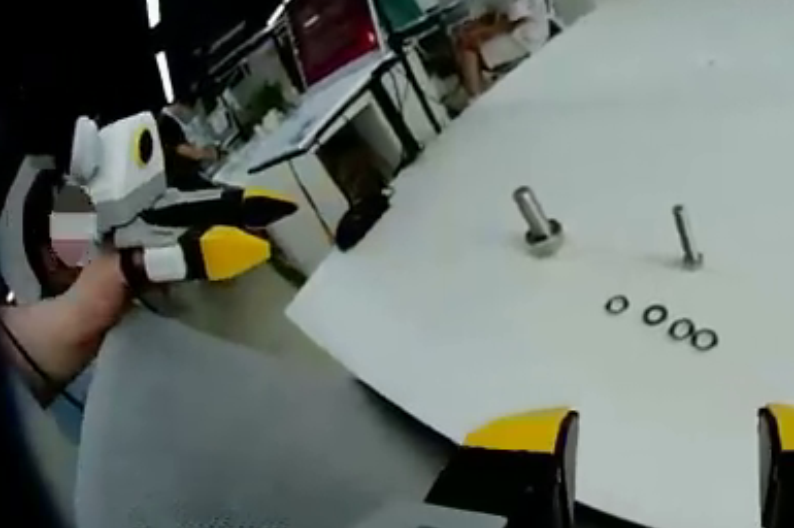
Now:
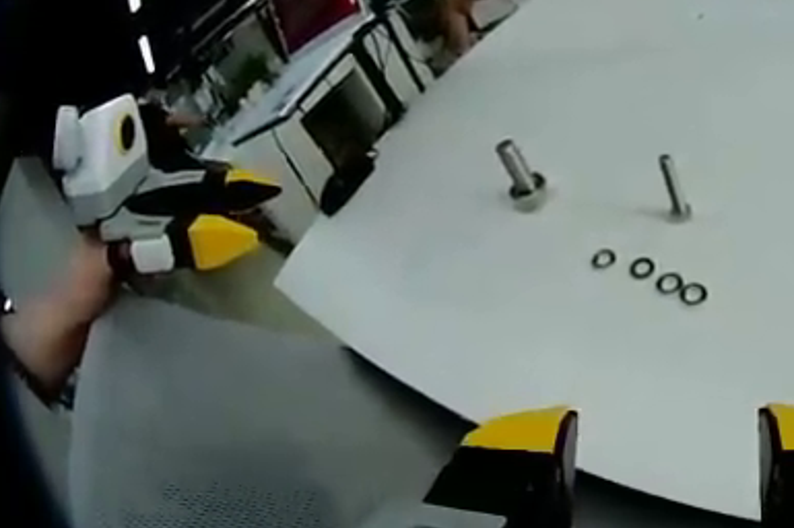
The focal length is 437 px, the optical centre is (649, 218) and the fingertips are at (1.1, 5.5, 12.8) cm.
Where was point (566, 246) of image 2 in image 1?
[579, 291]
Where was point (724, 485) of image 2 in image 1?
[728, 519]
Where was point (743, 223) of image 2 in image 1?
[753, 270]
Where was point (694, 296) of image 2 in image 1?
[705, 341]
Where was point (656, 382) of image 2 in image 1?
[665, 423]
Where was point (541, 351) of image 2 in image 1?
[552, 392]
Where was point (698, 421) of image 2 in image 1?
[704, 460]
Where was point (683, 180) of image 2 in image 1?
[696, 229]
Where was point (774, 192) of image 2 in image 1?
[784, 239]
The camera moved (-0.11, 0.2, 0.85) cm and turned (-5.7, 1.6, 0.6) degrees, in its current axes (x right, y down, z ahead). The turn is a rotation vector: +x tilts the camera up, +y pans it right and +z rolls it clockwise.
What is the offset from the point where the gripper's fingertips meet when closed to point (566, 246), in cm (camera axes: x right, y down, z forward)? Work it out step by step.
Match in image 1: (579, 291)
Lens distortion: small
Corrected for the turn = (579, 291) rotated by (5.7, -1.6, -0.6) degrees = (568, 248)
Parallax in x = 568 - 566 = 2 px, too small to triangulate
Estimated depth ~ 35.6 cm
Right of the camera = (x - centre x) * depth / focal length = (566 - 649) * 35.6 / 437 = -6.8 cm
Down from the camera = (y - centre y) * depth / focal length = (246 - 218) * 35.6 / 437 = 2.3 cm
Offset = (right, down, depth) - fingertips = (-6.8, 2.3, 35.6) - (1.1, 5.5, 12.8) = (-7.9, -3.2, 22.8) cm
Would the fingertips close on that exact spot? no
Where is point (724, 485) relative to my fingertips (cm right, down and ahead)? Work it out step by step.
Match in image 1: (728, 519)
Lens distortion: too large to triangulate
Estimated depth ~ 20.5 cm
Right of the camera ~ 4.2 cm
Down from the camera ~ 14.7 cm
Offset = (right, down, depth) - fingertips = (4.2, 14.7, 20.5) - (1.1, 5.5, 12.8) = (3.1, 9.2, 7.7) cm
Would the fingertips close on that exact spot? no
